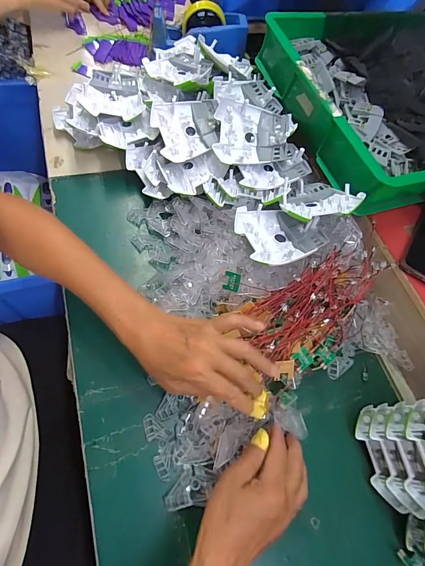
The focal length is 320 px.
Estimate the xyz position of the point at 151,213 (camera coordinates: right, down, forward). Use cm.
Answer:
(-9.8, -11.6, 48.3)

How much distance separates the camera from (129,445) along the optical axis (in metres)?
0.383

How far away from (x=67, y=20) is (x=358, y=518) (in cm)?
102.4

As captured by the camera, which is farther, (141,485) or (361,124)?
(361,124)

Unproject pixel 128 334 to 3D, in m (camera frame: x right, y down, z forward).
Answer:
(-0.091, 0.048, 0.337)

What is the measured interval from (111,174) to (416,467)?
0.553 meters

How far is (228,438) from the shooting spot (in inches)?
14.84

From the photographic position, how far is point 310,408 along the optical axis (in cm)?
44.2

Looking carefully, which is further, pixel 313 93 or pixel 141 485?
pixel 313 93

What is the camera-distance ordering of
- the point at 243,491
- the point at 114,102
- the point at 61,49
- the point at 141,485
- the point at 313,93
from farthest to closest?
the point at 61,49
the point at 114,102
the point at 313,93
the point at 141,485
the point at 243,491

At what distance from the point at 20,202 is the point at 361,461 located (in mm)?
513

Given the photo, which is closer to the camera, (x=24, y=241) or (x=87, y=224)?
(x=24, y=241)

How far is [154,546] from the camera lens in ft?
1.193

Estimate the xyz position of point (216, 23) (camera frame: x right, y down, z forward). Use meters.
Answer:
(0.006, -0.534, 0.580)

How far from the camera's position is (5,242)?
34.0 cm

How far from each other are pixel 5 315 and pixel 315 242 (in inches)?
20.92

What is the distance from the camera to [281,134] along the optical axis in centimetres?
45.5

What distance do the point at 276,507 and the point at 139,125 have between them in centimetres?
52.0

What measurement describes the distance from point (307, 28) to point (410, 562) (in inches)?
29.22

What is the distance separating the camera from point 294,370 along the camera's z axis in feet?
1.419

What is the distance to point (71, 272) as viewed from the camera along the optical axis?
0.346 m

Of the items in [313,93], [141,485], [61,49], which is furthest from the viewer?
[61,49]

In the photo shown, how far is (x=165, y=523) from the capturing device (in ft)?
1.212
